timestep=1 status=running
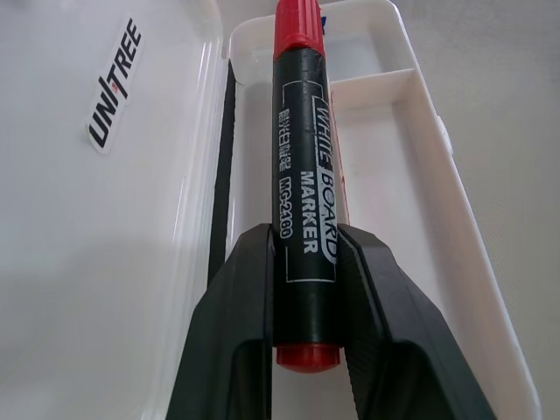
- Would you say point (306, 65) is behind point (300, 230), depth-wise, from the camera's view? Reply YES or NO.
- YES
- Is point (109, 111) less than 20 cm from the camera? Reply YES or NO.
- YES
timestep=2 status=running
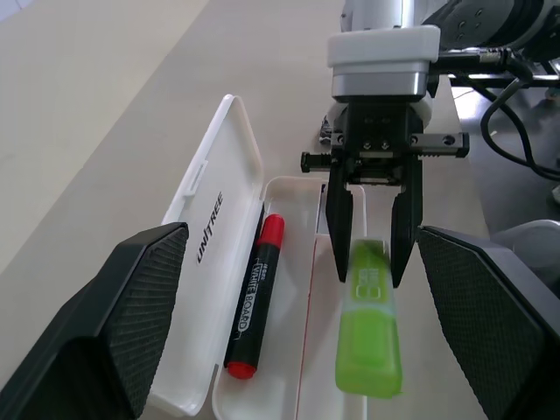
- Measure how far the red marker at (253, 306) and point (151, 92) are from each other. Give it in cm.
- ~29.9 cm
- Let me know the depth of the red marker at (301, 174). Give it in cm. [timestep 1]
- ~9.3 cm
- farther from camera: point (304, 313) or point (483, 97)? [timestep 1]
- Point (483, 97)
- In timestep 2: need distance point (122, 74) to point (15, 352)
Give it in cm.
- ~33.6 cm
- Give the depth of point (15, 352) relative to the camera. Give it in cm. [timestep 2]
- ~21.7 cm
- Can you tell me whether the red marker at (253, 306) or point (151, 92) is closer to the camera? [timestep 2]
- The red marker at (253, 306)
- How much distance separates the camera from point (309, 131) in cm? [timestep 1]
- ~10.0 cm
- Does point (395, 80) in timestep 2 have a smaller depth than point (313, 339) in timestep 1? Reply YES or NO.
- NO
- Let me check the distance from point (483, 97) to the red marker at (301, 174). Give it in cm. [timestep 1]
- ~12.7 cm
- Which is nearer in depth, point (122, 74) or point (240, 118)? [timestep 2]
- Point (240, 118)
